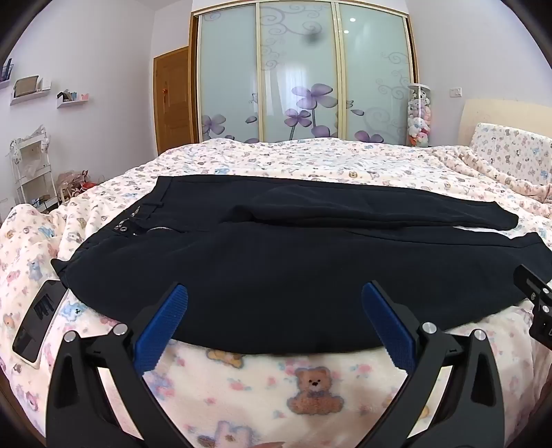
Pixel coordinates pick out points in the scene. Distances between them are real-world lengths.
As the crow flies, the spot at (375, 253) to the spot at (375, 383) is 16cm.
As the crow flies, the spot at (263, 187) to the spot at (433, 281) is 36cm.
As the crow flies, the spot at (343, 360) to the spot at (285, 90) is 232cm.
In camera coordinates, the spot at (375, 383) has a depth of 10cm.
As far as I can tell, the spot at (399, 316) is 7cm from the camera.
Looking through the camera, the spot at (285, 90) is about 189cm away.
